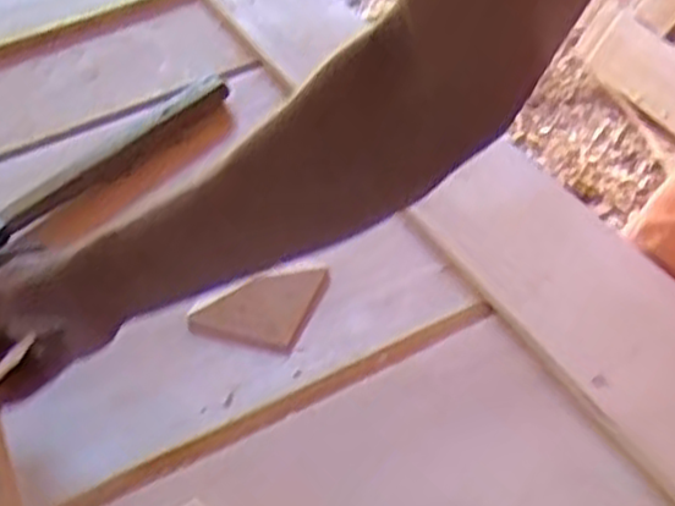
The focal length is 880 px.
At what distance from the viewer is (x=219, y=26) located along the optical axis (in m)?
1.035

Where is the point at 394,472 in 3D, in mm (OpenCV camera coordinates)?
(38, 149, 595)

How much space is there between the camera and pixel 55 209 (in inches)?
31.54

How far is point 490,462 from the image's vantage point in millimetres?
595

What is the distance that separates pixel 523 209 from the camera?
0.737m

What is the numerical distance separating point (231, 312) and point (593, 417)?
0.280 m

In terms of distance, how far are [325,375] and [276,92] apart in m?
0.408

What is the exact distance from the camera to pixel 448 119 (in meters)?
0.472

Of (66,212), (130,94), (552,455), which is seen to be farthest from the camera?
(130,94)

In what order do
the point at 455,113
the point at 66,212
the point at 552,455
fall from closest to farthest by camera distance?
the point at 455,113 < the point at 552,455 < the point at 66,212

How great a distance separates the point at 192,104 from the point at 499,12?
518 millimetres

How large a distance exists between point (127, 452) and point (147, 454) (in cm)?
1.4

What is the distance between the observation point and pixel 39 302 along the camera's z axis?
568 mm

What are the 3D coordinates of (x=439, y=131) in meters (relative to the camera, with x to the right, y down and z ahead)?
(0.055, -0.066, 0.478)

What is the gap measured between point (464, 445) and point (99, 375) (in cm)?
26.6

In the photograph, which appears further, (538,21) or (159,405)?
(159,405)

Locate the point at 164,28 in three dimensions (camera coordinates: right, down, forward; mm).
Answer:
(-200, -260, 1007)

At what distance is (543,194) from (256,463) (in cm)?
33.4

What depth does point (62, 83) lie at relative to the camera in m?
0.956

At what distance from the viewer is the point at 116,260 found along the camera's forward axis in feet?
1.769

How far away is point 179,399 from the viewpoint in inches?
25.28

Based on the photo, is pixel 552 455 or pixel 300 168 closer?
pixel 300 168

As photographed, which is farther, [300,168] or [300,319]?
[300,319]
